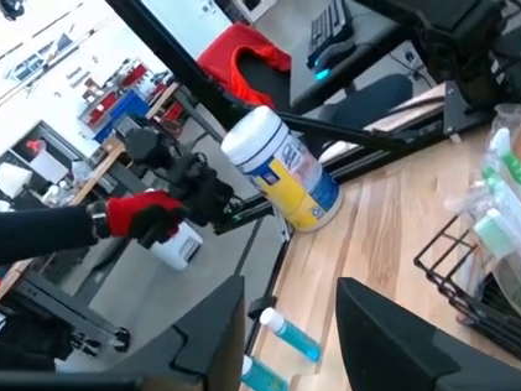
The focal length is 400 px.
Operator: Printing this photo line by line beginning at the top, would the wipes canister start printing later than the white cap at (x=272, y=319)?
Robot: no
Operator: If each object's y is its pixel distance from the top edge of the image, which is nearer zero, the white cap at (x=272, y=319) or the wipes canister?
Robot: the wipes canister
